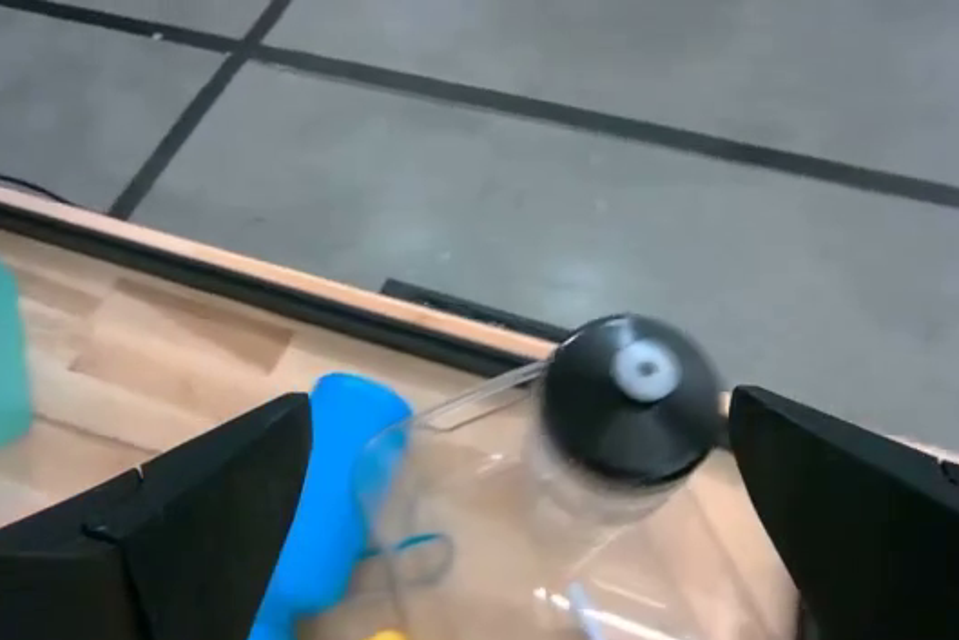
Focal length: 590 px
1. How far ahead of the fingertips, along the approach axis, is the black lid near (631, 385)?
I'd say 128 mm.
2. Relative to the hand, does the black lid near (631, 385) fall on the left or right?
My answer: right.
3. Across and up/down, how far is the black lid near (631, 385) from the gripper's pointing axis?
Go 53 mm to the right and 56 mm down.
